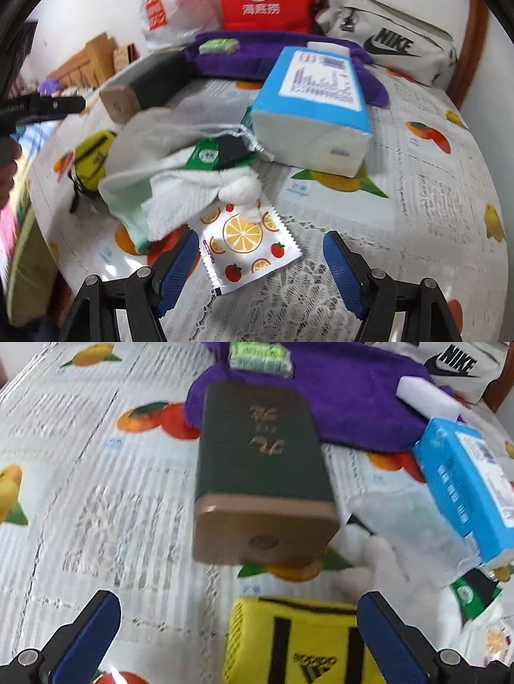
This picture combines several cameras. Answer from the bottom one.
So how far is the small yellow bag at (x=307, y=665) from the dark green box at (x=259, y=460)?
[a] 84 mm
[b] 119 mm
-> [b] 119 mm
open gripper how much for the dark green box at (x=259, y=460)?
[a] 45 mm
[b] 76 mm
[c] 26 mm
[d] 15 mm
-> [b] 76 mm
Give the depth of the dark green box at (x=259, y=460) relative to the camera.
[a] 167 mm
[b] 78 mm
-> [a] 167 mm
